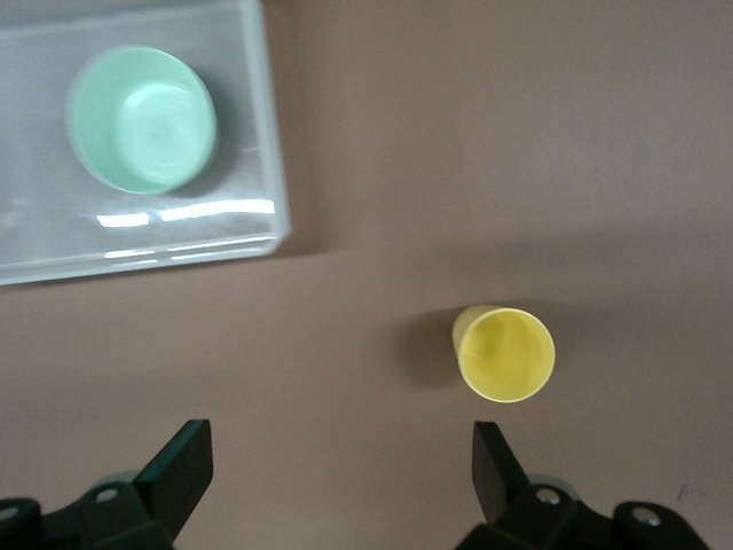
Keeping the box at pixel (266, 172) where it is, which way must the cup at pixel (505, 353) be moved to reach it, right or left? left
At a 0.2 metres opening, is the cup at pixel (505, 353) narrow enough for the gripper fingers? yes
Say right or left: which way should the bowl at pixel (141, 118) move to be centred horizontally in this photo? right
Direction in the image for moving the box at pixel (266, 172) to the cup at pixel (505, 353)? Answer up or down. down
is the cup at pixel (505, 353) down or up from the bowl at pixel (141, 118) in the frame down
